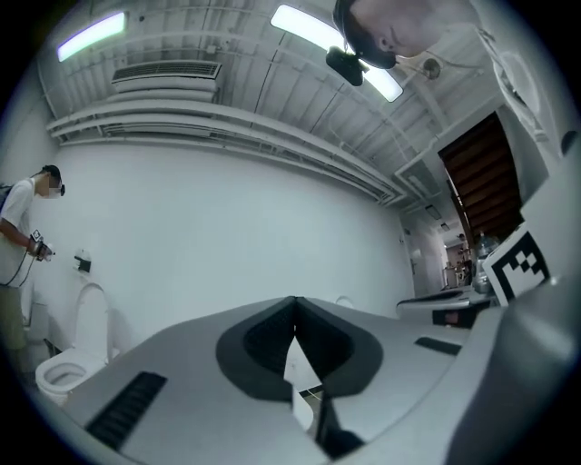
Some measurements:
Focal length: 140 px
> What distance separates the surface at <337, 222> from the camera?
167.9 centimetres
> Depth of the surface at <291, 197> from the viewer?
151.4 centimetres
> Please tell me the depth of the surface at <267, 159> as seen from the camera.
157.7 centimetres
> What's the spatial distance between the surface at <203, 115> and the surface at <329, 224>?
183.3 centimetres
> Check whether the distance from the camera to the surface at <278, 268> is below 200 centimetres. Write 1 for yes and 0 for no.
1
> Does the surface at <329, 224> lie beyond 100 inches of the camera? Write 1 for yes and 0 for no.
0
